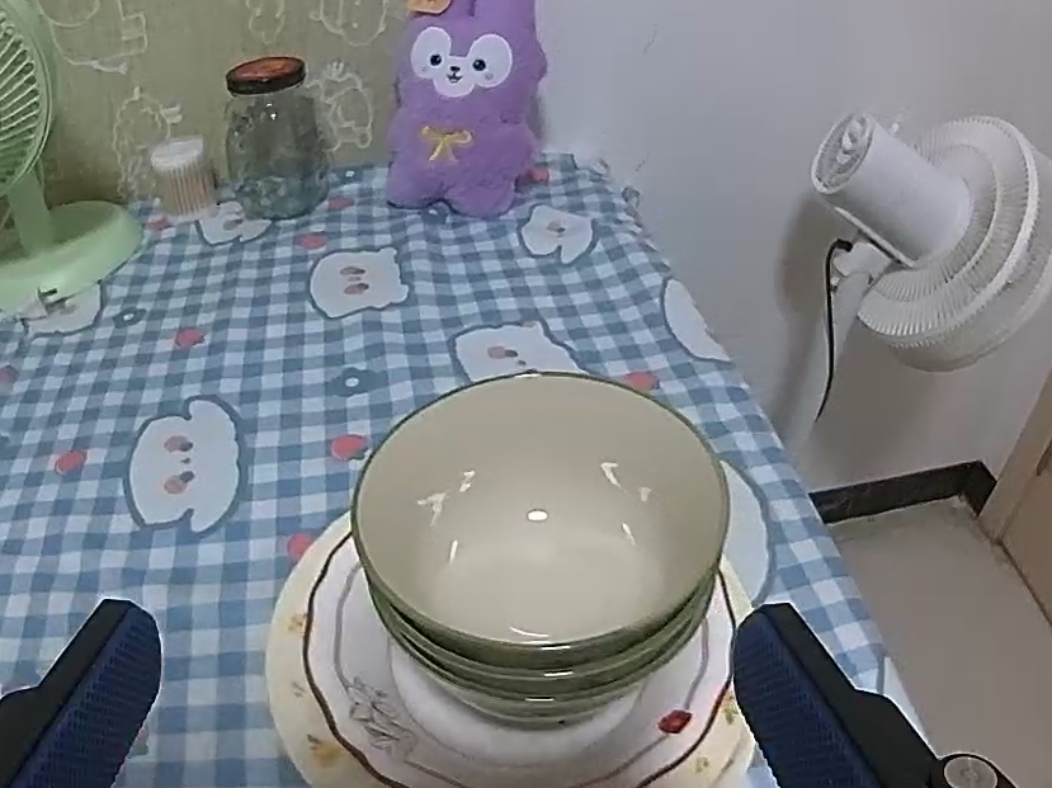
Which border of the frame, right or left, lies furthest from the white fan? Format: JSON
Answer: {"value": "left"}
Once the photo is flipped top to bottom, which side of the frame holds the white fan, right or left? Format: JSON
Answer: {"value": "right"}
